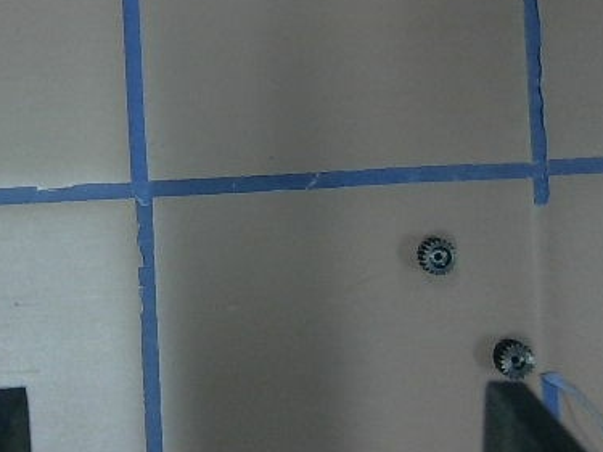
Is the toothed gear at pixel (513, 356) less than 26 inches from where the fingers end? Yes.
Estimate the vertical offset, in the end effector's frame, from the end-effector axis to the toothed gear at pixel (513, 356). Down: 4.2 inches.
